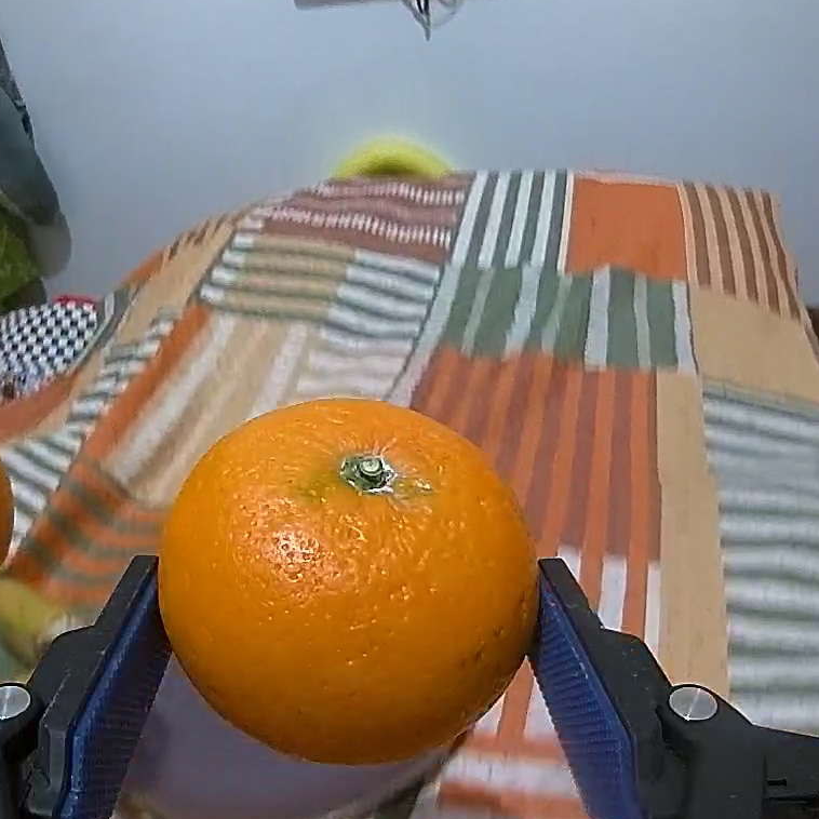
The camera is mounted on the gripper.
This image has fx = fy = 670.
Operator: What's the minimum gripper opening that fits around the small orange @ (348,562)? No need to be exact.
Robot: 0.06 meters
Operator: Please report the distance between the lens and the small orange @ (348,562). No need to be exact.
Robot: 0.09 meters
